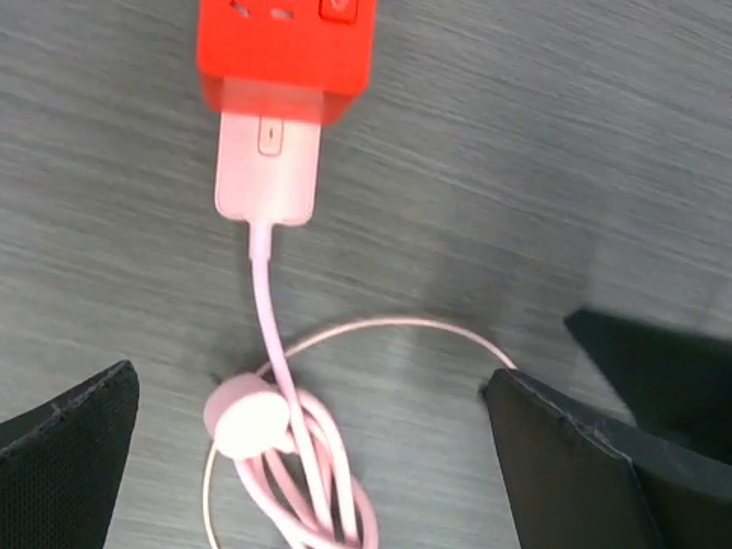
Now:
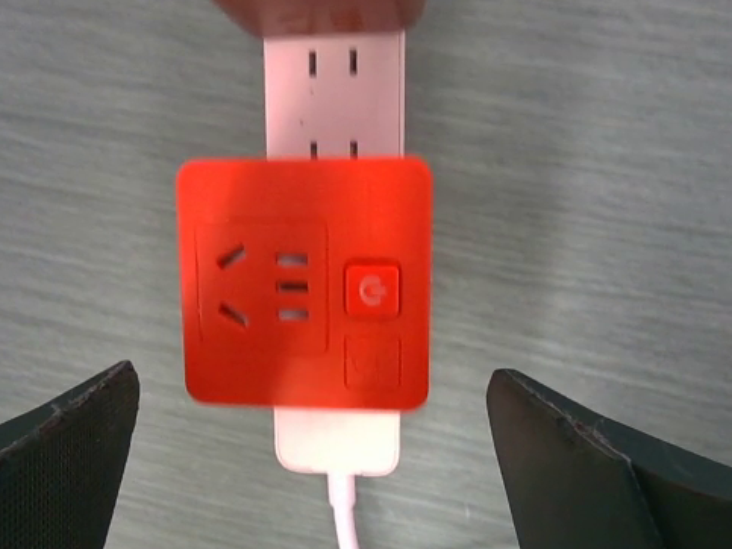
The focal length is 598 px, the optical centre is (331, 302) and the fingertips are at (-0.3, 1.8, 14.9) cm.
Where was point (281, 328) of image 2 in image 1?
[271, 22]
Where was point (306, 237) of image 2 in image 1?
out of view
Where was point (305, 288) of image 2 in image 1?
out of view
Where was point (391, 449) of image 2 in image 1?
[307, 203]
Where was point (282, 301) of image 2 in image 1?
[276, 2]
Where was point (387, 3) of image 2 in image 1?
out of view
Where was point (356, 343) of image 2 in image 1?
[322, 40]
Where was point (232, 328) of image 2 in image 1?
[237, 18]
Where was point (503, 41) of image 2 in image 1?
out of view
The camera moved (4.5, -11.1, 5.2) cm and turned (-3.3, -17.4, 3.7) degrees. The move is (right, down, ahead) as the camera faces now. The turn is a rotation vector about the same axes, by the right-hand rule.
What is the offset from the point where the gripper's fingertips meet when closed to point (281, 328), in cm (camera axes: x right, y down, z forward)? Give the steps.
In image 1: (271, 22)
Lens distortion: small
With the camera's turn undone = (271, 22) rotated by (3.3, 17.4, -3.7) degrees = (435, -26)
Shift in y = -26 - 328 = -354 px
Pixels from centre = -26 - 302 = -328 px
Depth = (focal length × move down - pixels from centre × move ahead) / shift = (598 × (-11.1) - (-328) × 5.2) / (-354) = (-6637.8 - (-1705.6)) / (-354) = -4932.2 / (-354) = 13.9 cm
Right of the camera = (x - centre x) × depth / focal length = (281 - 331) × 13.9 / 598 = -1.2 cm
Down from the camera = (y - centre y) × depth / focal length = (328 - 302) × 13.9 / 598 = 0.6 cm
From the fingertips = (right, down, depth) - fingertips = (-1.2, 0.6, 13.9) - (-0.3, 1.8, 14.9) = (-0.9, -1.2, -1.0) cm
Between the fingers? maybe
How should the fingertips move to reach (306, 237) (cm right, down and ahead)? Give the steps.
In image 1: out of view, so can't triangulate
Depth ≈ 13.4 cm
Right of the camera = (x - centre x) × depth / focal length = (306 - 331) × 13.4 / 598 = -0.6 cm
Down from the camera = (y - centre y) × depth / focal length = (237 - 302) × 13.4 / 598 = -1.5 cm
From the fingertips = (right, down, depth) - fingertips = (-0.6, -1.5, 13.4) - (-0.3, 1.8, 14.9) = (-0.3, -3.3, -1.5) cm
Between the fingers? no
